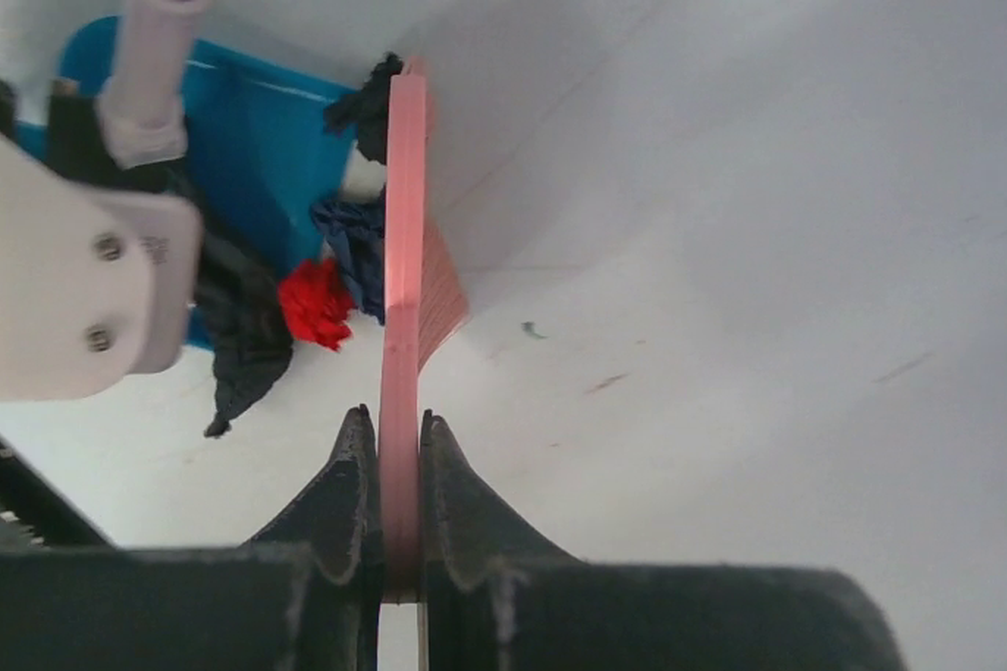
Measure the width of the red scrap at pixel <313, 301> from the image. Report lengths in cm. 3.2 cm, roughly.
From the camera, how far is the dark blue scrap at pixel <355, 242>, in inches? The dark blue scrap at pixel <355, 242> sits about 10.4 in away.
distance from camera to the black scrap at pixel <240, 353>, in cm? Its depth is about 28.7 cm.
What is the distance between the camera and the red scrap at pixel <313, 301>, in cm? Around 27.8 cm.
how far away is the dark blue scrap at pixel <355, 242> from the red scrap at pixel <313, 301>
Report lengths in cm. Roughly 3.3 cm.
